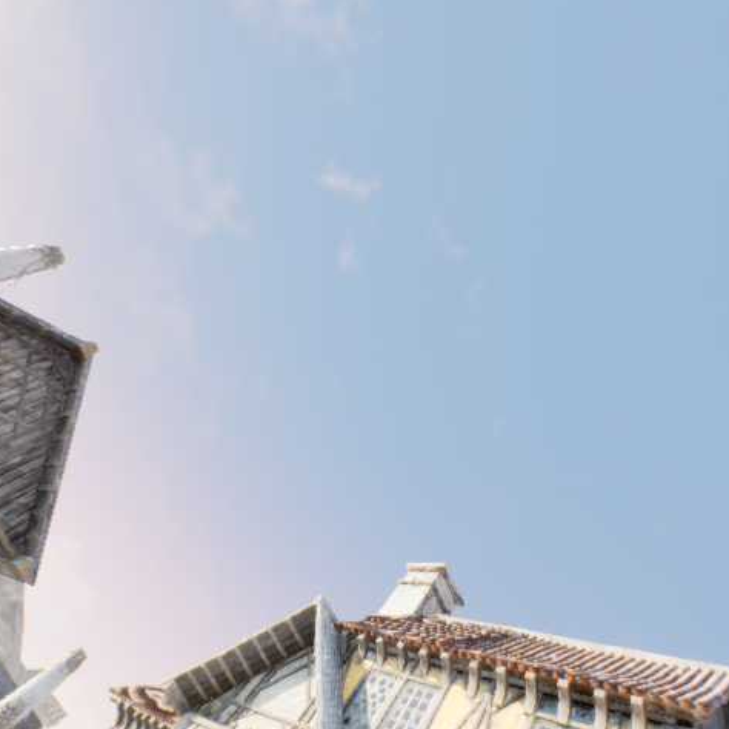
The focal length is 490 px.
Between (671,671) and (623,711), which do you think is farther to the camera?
(671,671)

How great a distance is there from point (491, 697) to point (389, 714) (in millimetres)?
1834

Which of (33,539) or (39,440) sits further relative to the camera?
(39,440)

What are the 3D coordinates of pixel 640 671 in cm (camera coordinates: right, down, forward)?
(515, 581, 906)

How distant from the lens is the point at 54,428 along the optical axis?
9.57m

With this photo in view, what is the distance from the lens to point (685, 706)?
655 centimetres

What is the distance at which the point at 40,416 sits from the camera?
31.1ft

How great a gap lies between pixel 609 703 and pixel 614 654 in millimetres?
3598

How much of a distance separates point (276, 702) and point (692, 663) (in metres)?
8.30

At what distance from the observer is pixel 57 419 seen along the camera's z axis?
9655 mm

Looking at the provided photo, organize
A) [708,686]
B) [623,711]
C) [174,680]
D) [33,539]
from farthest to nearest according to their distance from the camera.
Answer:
[174,680] → [33,539] → [708,686] → [623,711]

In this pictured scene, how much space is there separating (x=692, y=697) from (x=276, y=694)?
7.25 metres

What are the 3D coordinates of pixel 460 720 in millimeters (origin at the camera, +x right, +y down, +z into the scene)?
(1576, 5947, 7731)

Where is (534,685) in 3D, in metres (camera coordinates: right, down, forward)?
(2.73, 5.24, 7.68)

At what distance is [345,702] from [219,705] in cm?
306

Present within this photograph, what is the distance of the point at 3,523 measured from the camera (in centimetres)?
852

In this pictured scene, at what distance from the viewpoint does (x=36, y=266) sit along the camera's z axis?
48.8 ft

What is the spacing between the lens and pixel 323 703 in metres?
7.61

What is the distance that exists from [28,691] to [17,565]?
1296 centimetres

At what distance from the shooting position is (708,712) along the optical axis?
646 centimetres

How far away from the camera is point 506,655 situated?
9.52m

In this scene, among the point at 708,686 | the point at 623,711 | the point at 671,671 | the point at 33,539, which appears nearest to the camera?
the point at 623,711

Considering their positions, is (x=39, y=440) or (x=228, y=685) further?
(x=228, y=685)
